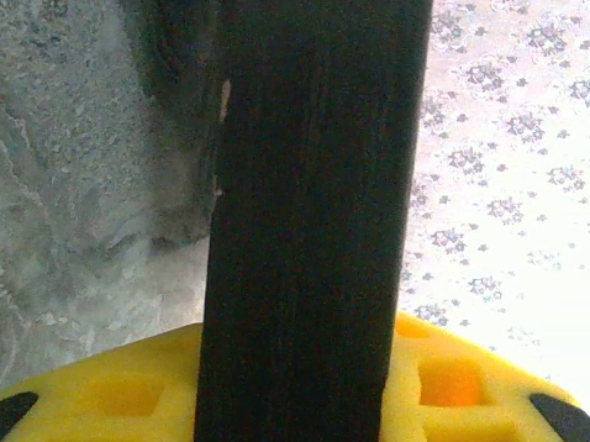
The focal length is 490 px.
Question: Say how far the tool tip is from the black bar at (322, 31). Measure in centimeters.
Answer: Approx. 6.2 centimeters

